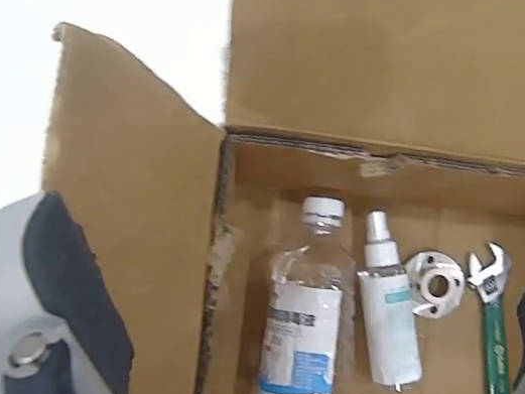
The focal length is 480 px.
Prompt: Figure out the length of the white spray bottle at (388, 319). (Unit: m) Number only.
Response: 0.14

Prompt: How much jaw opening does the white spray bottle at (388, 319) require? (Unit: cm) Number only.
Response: 4

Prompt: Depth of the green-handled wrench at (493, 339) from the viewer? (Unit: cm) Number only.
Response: 41

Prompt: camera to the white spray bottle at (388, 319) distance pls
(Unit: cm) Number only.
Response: 37

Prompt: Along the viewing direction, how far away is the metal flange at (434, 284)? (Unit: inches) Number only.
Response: 16

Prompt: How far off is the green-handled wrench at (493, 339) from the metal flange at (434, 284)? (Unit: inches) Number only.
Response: 3

